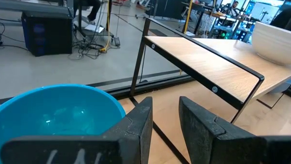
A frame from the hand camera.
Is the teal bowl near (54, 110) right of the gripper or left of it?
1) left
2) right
1) left
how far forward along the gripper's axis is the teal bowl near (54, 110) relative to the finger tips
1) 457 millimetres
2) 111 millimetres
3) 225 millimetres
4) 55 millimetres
2) 111 millimetres
